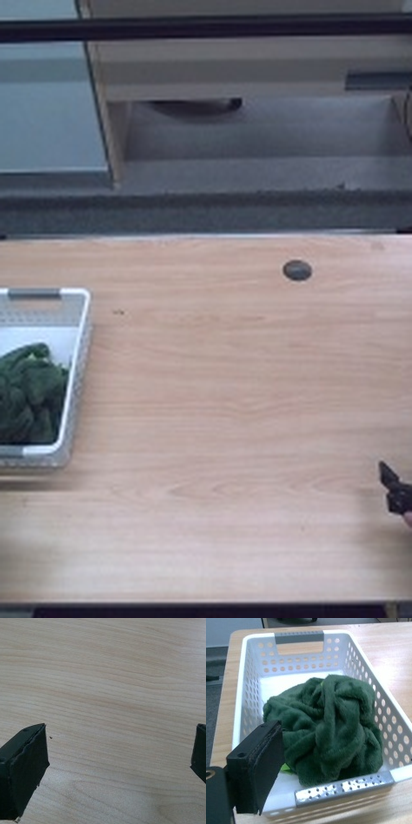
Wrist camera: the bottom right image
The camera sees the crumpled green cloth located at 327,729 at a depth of 183 mm.
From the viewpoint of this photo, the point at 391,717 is 210 mm away.
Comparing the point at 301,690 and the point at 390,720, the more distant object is the point at 301,690.
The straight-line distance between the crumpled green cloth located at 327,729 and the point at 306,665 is 195 mm.
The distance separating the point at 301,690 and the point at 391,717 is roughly 133 mm.
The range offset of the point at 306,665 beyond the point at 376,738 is 128 mm.
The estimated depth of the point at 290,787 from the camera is 222 mm.
